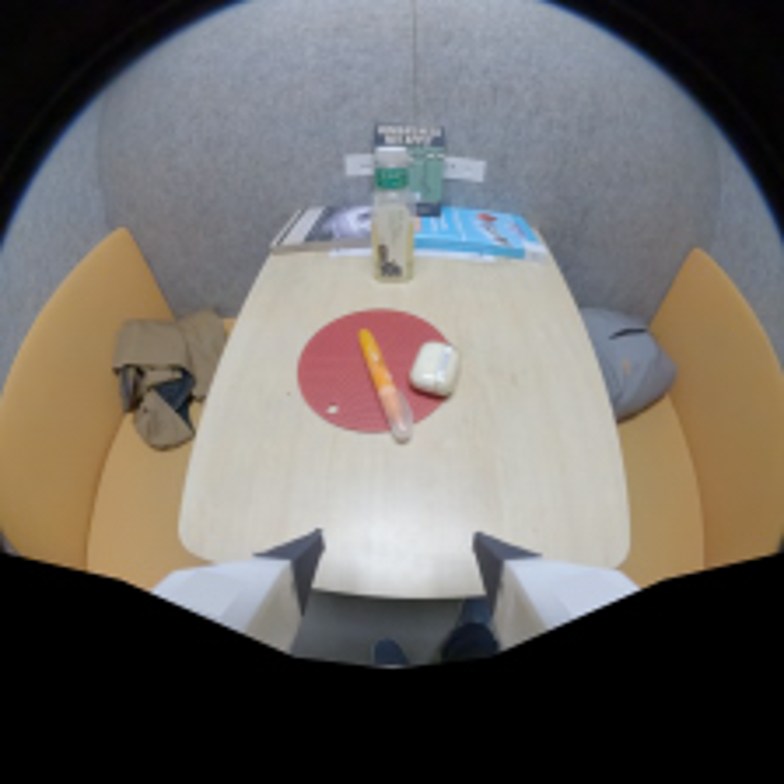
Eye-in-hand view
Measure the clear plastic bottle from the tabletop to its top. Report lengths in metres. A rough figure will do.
0.19 m

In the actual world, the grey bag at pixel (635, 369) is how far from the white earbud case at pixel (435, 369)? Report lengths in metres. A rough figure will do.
0.53 m

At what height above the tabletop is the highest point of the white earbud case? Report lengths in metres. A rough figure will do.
0.03 m

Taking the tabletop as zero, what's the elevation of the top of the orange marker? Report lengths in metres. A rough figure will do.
0.02 m

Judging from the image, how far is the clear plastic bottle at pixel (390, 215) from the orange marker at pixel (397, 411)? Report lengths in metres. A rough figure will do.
0.25 m

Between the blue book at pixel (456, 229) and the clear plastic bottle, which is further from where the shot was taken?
the blue book

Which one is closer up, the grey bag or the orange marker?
the orange marker

